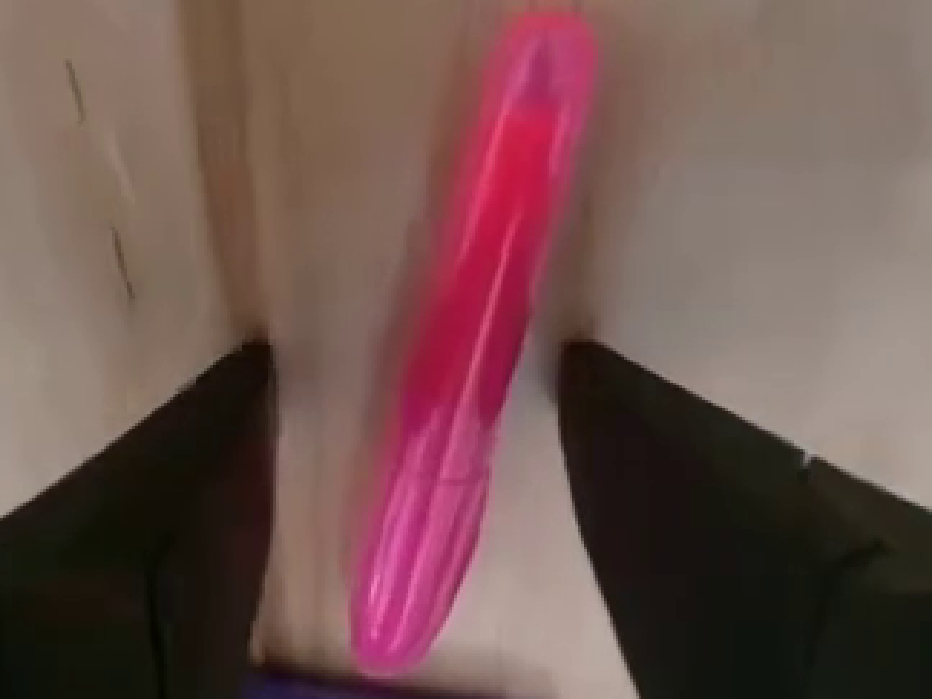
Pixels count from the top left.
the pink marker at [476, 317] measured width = 1.1 cm
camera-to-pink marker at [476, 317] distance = 9.4 cm
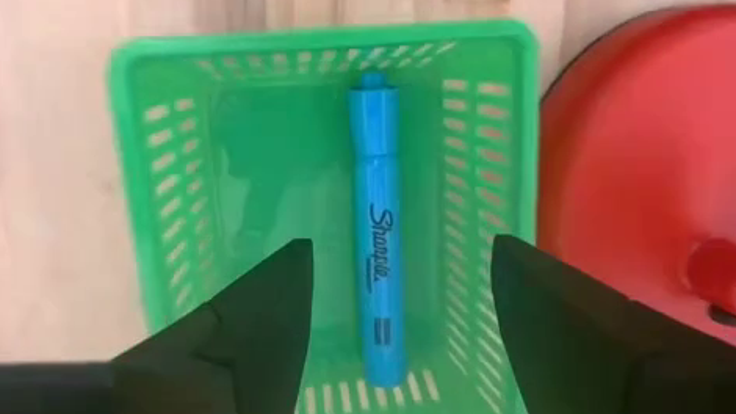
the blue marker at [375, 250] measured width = 1.6 cm
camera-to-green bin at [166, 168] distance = 14.7 cm
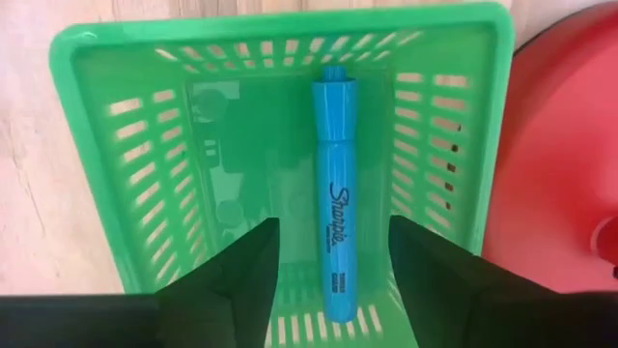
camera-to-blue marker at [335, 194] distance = 13.1 cm
